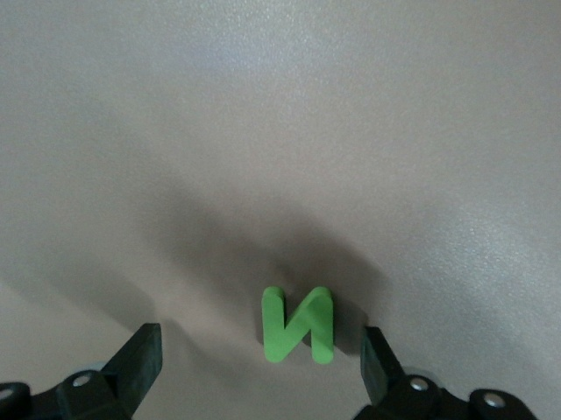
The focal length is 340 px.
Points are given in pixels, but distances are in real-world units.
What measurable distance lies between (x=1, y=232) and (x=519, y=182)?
21.9 cm

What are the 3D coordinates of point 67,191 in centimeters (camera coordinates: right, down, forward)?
(-9.2, -1.0, 14.4)

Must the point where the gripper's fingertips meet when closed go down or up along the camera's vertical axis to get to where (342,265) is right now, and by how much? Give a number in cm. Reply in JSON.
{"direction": "up", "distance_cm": 4.0}

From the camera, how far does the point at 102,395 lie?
3.91 inches

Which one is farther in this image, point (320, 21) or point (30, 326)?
point (30, 326)

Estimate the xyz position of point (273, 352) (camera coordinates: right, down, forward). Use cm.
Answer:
(-0.4, 6.0, 14.8)

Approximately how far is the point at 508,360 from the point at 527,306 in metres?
0.03

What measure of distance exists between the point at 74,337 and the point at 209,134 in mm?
117

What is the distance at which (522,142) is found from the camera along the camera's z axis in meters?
0.13

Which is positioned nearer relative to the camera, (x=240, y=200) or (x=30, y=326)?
(x=240, y=200)

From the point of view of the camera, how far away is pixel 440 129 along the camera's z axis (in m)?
0.13

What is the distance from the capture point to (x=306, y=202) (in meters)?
0.14

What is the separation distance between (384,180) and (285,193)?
40mm

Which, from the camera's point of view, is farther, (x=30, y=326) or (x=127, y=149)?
(x=30, y=326)

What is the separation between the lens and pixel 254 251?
144mm

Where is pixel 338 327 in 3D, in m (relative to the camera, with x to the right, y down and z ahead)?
(0.025, 0.050, 0.150)

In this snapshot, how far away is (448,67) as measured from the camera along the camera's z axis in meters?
0.12

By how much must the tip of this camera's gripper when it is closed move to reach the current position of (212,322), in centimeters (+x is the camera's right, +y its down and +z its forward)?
(-2.2, -1.3, -1.1)

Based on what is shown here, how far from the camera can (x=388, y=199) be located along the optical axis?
13.5 cm

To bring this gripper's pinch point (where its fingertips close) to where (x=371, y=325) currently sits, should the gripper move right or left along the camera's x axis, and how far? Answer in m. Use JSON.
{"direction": "right", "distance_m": 0.049}

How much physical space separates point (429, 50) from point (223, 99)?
0.257 feet

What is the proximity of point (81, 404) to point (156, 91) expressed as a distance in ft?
0.36

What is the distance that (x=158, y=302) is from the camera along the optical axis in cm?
15.3

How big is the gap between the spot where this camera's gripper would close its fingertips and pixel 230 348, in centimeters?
1.6

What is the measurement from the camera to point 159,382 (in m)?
0.16
